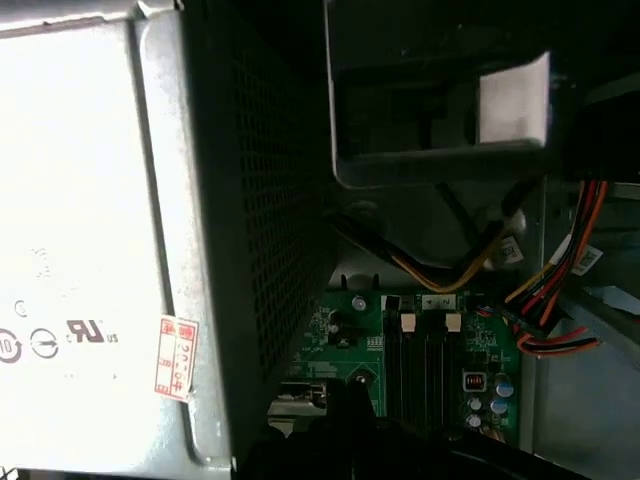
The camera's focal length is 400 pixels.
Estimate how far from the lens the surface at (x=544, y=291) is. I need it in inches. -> About 5.8 in
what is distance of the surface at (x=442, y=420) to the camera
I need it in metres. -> About 0.201 m
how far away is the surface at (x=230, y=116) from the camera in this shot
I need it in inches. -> About 2.8 in
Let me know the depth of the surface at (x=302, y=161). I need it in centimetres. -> About 13.7 cm
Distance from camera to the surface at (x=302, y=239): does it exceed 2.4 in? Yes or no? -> Yes
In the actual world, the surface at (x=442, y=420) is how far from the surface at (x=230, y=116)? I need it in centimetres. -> About 19.0 cm
